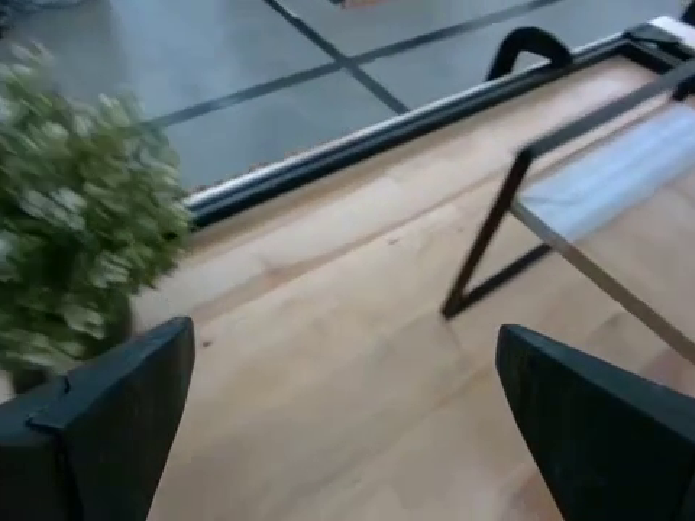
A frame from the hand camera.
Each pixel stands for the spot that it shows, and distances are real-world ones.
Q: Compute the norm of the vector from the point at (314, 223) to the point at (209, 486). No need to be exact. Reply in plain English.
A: I'd say 25cm.
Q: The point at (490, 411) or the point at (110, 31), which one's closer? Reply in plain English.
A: The closer one is the point at (490, 411).
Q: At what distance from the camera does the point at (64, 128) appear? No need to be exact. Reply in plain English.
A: The camera is 23cm from the point at (64, 128).
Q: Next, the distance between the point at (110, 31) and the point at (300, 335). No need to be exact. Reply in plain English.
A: Close to 249cm.
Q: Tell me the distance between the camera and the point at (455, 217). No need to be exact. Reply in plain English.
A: 49cm, roughly.
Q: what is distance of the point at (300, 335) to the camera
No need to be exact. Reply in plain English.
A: Roughly 39cm from the viewpoint.
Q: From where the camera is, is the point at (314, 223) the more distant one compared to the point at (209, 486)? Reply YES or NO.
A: YES.
